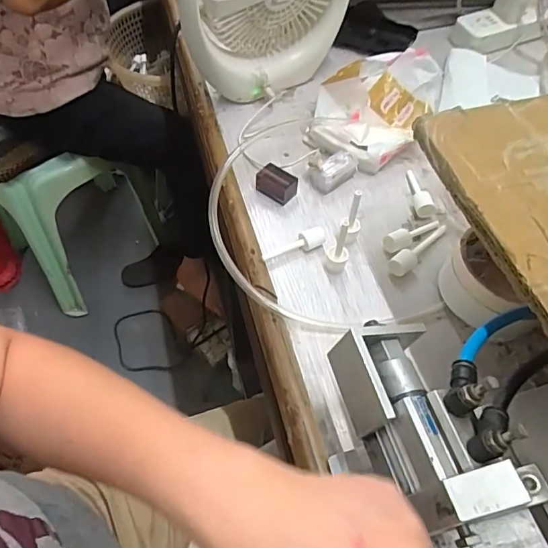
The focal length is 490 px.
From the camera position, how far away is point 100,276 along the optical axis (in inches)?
50.32

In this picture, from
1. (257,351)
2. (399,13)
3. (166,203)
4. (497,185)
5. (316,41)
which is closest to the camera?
(497,185)

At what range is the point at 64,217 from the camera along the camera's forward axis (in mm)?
1483

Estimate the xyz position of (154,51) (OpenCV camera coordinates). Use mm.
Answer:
(-268, -499, 1051)

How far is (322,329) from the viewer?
1.414 feet

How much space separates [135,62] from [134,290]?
1.846 ft

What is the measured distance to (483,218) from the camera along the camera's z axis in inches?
12.40

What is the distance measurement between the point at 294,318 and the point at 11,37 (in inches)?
27.32

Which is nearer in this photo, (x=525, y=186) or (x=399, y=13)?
(x=525, y=186)

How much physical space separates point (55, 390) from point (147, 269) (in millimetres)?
1026

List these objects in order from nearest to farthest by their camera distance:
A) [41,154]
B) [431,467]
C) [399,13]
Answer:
[431,467] → [399,13] → [41,154]

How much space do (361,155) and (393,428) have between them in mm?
312

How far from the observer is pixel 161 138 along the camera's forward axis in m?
0.893

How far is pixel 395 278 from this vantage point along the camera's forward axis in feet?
1.529

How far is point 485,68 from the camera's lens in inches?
25.21

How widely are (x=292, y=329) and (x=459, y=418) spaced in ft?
0.545

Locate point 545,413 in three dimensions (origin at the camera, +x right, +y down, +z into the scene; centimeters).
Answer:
(17.3, 8.9, 33.5)

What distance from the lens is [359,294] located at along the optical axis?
17.70 inches

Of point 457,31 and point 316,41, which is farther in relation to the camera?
point 457,31

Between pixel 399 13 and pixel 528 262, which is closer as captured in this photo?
pixel 528 262

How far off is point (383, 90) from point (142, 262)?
90.0 centimetres

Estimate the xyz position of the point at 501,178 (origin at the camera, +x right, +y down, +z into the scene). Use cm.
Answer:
(15.2, -6.5, 34.0)

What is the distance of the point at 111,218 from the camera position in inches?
57.28
